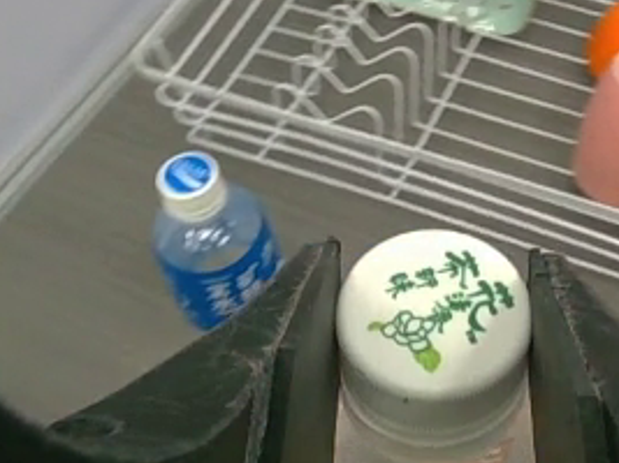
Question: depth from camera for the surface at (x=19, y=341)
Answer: 67.2cm

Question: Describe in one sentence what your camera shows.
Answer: My dark gripper is around a bottle with a white cap bearing green Chinese characters and a flower, with a blue-labelled bottle and a white wire rack holding a few colourful items on the grey-brown surface beyond.

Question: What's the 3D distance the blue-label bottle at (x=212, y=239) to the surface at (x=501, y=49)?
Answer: 37.3cm

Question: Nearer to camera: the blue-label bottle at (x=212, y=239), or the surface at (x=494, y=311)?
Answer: the surface at (x=494, y=311)

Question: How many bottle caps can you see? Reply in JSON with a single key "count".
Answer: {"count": 2}

